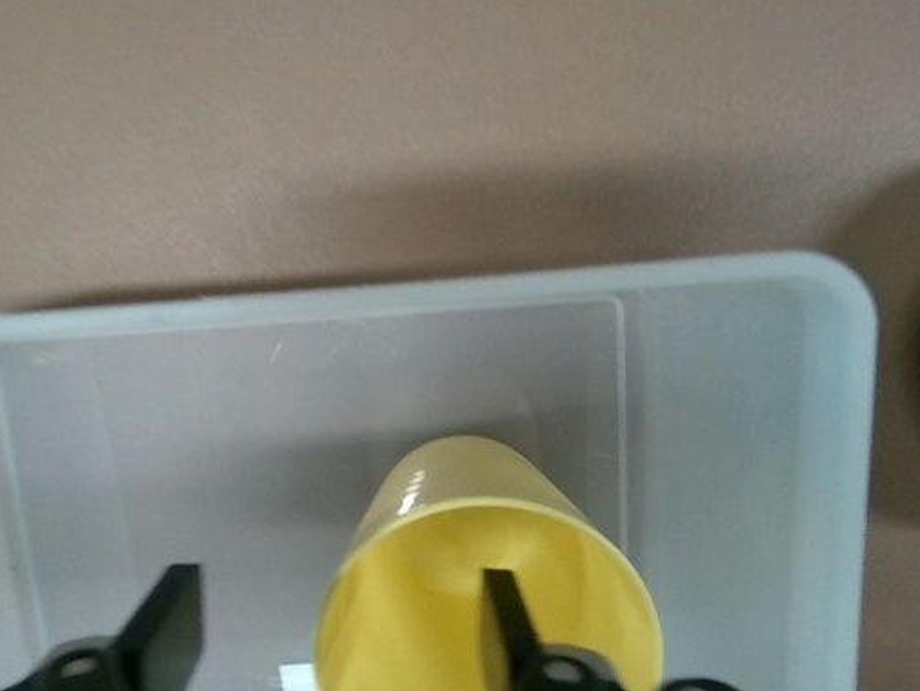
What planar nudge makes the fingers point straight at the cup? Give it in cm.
right 1 cm, down 2 cm

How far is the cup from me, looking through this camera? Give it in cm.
19 cm

